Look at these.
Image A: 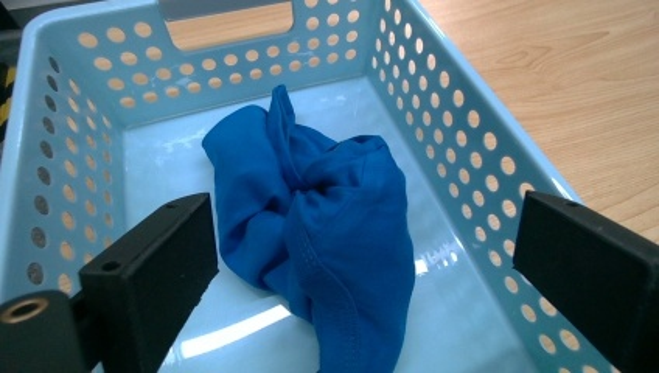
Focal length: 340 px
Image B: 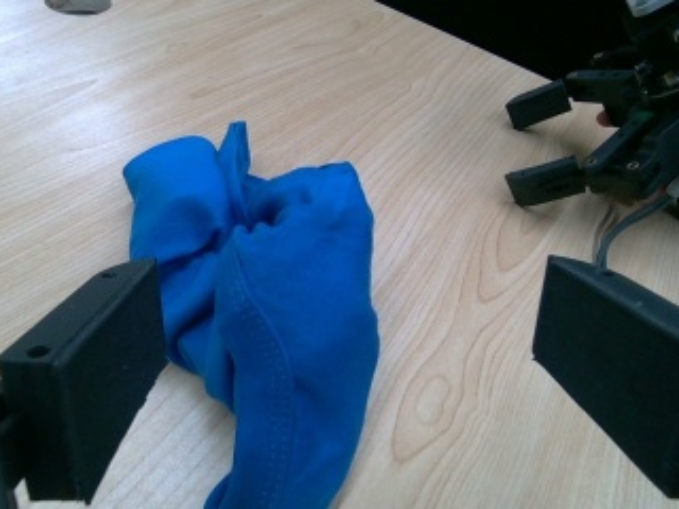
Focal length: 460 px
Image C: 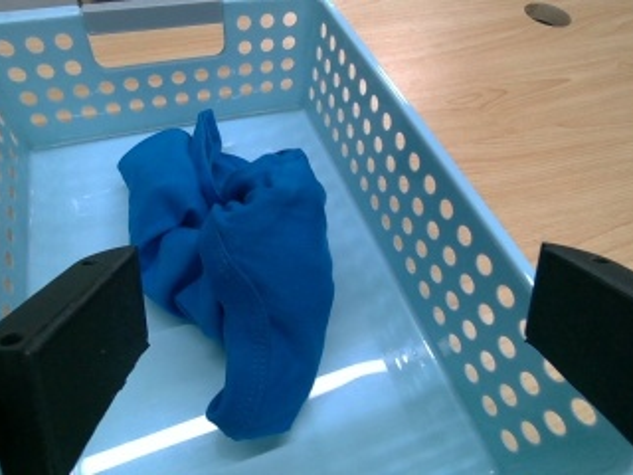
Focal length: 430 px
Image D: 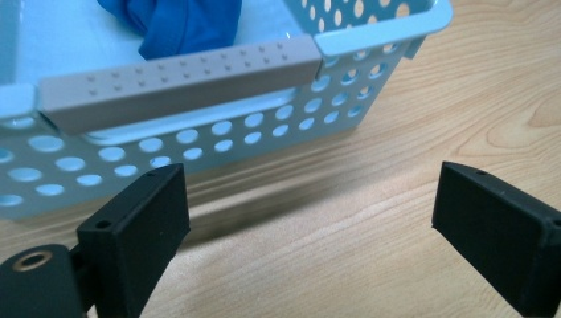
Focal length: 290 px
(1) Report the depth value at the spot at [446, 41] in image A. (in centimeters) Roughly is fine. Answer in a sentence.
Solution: From where the picture was taken, the spot at [446, 41] in image A is about 18 centimetres away.
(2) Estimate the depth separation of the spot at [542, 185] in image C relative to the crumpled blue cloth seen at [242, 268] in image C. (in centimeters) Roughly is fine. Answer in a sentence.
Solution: With the crumpled blue cloth seen at [242, 268] in image C set to zero depth, the spot at [542, 185] in image C sits at 15 centimetres.
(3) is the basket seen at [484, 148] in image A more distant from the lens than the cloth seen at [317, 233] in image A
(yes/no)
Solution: yes
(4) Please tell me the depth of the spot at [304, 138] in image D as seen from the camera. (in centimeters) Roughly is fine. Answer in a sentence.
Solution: The distance between the lens and the spot at [304, 138] in image D is 17 centimetres.
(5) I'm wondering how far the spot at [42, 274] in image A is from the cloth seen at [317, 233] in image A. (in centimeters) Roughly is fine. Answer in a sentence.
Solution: Taking depth into account, the cloth seen at [317, 233] in image A and the spot at [42, 274] in image A are 11 centimetres apart.
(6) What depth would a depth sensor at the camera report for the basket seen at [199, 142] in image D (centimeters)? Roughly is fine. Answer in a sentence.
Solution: The camera is separated from the basket seen at [199, 142] in image D by 13 centimetres.
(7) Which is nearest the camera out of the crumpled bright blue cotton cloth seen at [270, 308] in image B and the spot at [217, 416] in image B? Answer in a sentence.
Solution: Between the spot at [217, 416] in image B and the crumpled bright blue cotton cloth seen at [270, 308] in image B, the nearer to the camera turns out to be the crumpled bright blue cotton cloth seen at [270, 308] in image B.
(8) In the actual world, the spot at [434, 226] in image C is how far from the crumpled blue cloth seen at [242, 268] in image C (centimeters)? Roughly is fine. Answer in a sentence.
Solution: Taking depth into account, the spot at [434, 226] in image C and the crumpled blue cloth seen at [242, 268] in image C are 10 centimetres apart.
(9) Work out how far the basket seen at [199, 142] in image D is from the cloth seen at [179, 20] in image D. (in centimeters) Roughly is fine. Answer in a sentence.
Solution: In the real scene, the basket seen at [199, 142] in image D and the cloth seen at [179, 20] in image D are separated by 7 centimetres, point to point.
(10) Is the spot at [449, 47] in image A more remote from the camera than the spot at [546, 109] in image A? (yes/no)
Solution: no
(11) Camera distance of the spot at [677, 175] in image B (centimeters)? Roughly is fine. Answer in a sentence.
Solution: The camera's distance to the spot at [677, 175] in image B comes out to 28 centimetres.
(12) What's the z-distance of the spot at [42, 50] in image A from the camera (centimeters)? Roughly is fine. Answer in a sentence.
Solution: The distance between the lens and the spot at [42, 50] in image A is 17 centimetres.
